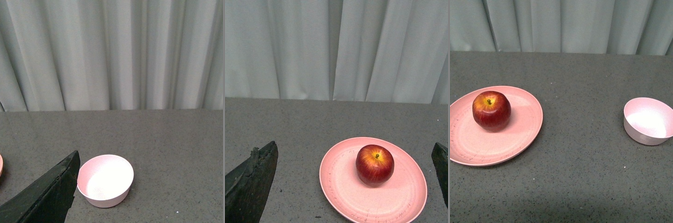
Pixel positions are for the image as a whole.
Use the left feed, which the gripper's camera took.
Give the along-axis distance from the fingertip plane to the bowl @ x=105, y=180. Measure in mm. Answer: 224 mm
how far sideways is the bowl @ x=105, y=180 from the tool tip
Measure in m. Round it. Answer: Left: 0.08 m
